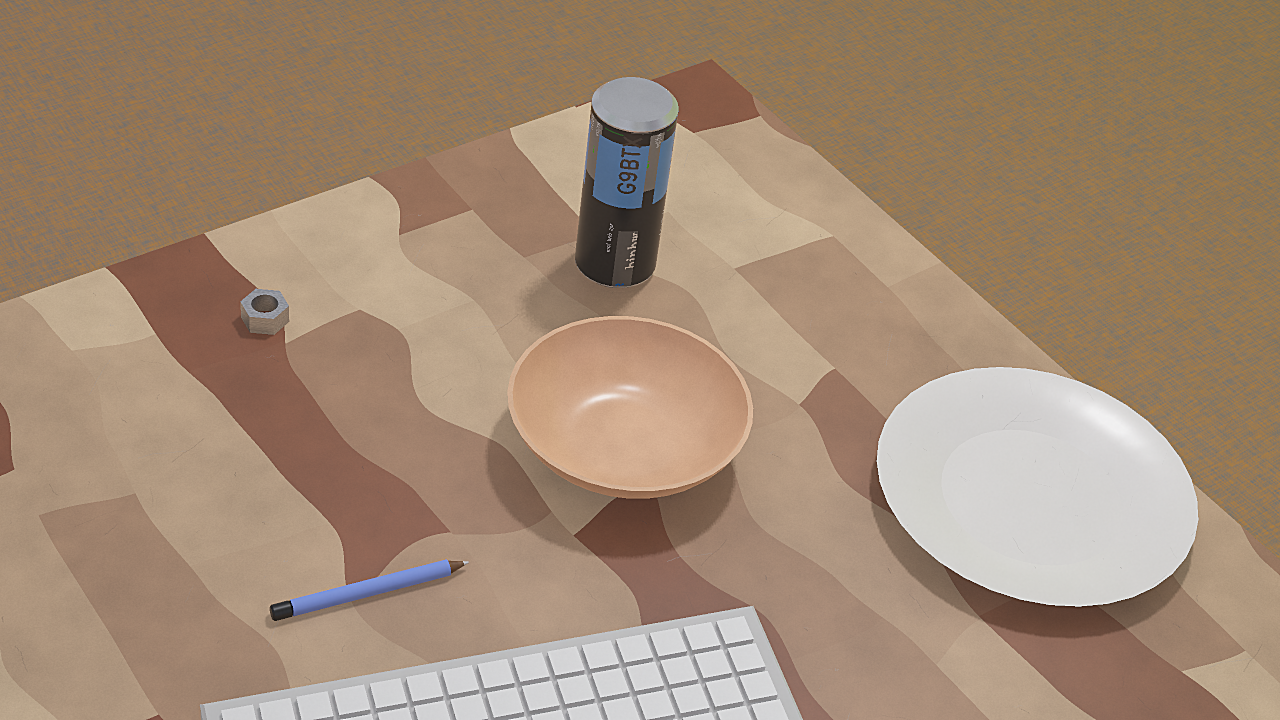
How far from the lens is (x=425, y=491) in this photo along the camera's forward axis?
1.194 metres

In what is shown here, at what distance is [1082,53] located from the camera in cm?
317.0

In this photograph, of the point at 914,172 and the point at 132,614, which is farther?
the point at 914,172

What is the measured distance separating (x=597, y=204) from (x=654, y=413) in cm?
13.9

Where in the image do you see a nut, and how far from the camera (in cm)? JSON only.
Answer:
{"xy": [264, 303], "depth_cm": 128.4}

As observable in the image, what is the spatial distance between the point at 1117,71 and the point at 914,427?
202.7cm

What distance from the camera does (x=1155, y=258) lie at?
282.9cm

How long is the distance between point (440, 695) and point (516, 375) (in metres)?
0.222

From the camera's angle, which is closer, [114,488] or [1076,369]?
[114,488]

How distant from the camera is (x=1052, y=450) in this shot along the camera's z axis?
1266mm

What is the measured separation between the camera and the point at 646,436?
1239 millimetres

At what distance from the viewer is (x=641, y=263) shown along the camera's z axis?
1.324 meters

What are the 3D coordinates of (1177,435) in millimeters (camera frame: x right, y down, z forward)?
(667, 94, 2582)

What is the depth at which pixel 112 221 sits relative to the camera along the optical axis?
8.737ft

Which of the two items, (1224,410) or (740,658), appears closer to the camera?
(740,658)

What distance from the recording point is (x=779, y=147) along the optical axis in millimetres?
1463

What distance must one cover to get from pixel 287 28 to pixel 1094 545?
203.7 cm

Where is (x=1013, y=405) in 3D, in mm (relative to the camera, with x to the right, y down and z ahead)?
(230, 28, 1282)

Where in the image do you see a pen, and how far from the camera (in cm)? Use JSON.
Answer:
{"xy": [364, 589], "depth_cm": 112.7}
